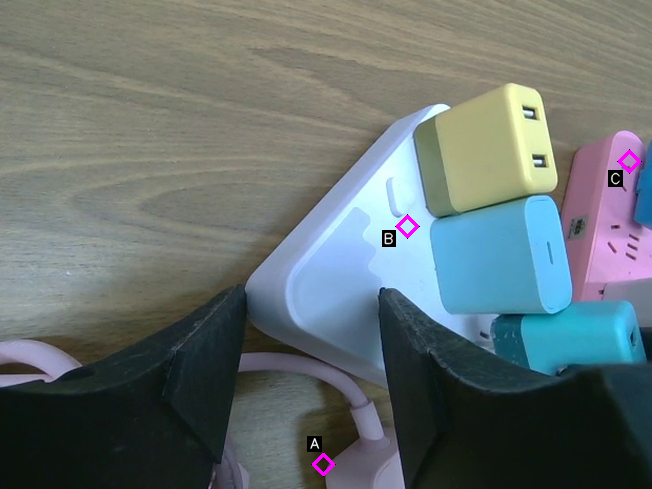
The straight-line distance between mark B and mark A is 4.4 inches.
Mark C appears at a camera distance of 9.9 inches.
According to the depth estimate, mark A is 7.1 inches from the camera.
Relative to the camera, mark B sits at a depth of 6.5 inches.
